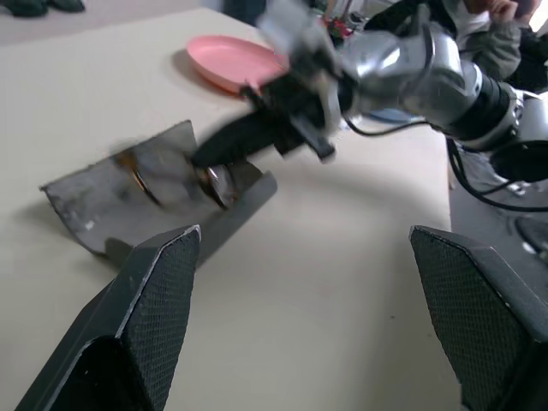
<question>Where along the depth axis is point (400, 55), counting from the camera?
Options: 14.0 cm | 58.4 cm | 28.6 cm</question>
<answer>28.6 cm</answer>
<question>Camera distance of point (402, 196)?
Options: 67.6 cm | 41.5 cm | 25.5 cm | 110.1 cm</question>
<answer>41.5 cm</answer>
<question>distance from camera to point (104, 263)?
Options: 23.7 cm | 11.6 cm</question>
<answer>23.7 cm</answer>
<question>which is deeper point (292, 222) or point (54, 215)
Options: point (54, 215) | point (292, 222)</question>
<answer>point (292, 222)</answer>
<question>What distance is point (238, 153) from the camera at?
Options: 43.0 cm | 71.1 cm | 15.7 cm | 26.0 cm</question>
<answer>26.0 cm</answer>
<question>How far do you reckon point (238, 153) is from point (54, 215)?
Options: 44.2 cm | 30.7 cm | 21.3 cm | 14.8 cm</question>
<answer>14.8 cm</answer>
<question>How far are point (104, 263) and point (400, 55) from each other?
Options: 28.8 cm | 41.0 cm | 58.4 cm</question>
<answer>28.8 cm</answer>
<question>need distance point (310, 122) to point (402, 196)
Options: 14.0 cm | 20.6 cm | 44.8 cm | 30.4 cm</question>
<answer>20.6 cm</answer>
